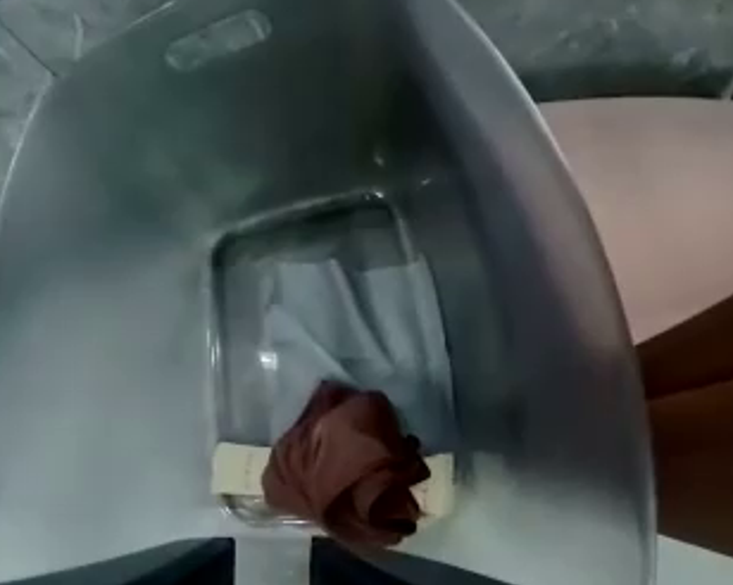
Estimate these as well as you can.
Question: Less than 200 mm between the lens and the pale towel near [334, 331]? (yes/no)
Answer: no

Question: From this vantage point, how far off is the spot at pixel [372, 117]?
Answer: roughly 316 mm

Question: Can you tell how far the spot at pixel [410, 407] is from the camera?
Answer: roughly 314 mm

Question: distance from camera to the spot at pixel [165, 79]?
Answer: roughly 233 mm

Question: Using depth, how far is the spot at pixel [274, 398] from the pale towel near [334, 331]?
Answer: roughly 88 mm

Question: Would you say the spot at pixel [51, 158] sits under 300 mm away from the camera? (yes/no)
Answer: yes

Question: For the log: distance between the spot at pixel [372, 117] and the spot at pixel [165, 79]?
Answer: roughly 172 mm

